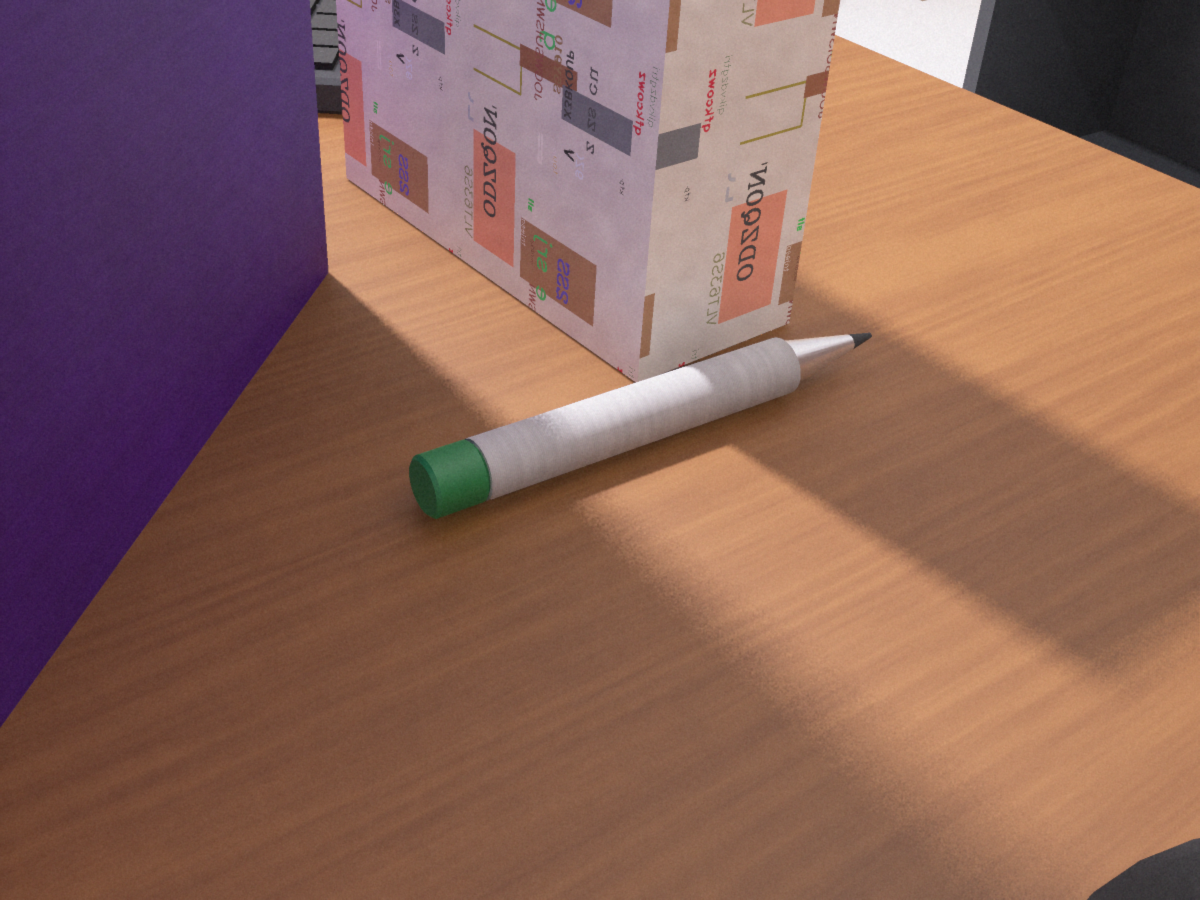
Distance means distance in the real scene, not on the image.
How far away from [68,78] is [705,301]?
0.579 feet

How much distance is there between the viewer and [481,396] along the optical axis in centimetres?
35.9

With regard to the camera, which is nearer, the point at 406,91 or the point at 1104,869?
the point at 1104,869

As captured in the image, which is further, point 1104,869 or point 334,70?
point 334,70

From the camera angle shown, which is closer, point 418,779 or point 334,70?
point 418,779

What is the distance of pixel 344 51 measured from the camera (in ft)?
1.42

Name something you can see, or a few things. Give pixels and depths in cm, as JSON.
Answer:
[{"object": "marker", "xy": [615, 422], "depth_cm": 32.9}]

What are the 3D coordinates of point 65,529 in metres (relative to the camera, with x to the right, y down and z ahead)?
(-0.108, 0.016, 0.271)

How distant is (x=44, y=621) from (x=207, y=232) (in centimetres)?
10.1

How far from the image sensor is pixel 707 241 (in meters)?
0.36

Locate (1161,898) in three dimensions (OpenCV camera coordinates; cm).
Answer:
(8.2, 6.6, 19.8)

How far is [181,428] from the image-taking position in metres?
0.32

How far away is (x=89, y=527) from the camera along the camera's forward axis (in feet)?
0.92

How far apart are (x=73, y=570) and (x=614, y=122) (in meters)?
0.17

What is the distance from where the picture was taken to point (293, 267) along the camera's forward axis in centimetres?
37.9

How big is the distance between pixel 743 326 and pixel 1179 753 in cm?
16.8

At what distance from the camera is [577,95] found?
1.132 ft

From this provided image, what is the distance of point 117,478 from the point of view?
0.953 ft
